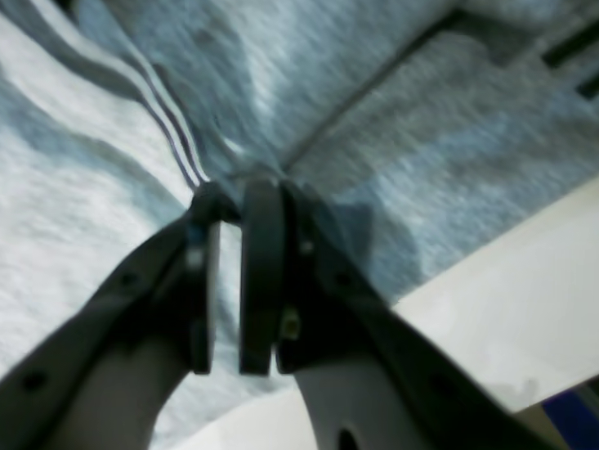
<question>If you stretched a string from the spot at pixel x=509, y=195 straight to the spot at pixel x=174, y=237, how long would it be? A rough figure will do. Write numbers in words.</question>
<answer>eleven centimetres</answer>
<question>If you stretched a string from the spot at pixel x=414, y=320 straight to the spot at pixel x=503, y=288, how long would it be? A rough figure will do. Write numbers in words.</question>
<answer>three centimetres</answer>
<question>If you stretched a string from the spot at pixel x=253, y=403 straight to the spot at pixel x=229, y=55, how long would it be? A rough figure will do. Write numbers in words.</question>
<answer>fourteen centimetres</answer>
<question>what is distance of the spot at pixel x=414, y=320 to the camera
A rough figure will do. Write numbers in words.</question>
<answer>seventeen centimetres</answer>
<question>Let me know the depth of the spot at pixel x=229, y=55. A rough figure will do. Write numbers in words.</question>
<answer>twelve centimetres</answer>
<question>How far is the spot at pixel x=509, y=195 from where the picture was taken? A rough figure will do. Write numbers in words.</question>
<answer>fifteen centimetres</answer>
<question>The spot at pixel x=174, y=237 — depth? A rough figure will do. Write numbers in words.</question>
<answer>ten centimetres</answer>
